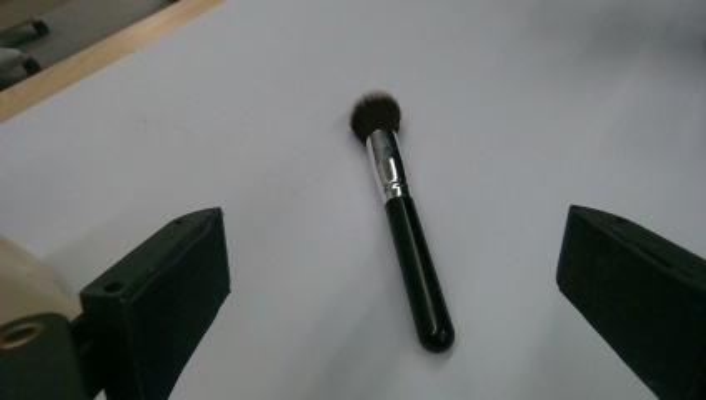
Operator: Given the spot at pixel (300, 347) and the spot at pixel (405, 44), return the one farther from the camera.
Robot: The spot at pixel (405, 44).
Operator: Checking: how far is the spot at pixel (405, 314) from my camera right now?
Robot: 17.6 centimeters.
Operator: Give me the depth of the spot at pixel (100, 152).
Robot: 26.0 centimeters.
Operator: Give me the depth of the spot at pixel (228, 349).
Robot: 17.2 centimeters.
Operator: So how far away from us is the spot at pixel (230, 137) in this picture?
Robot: 26.0 centimeters.
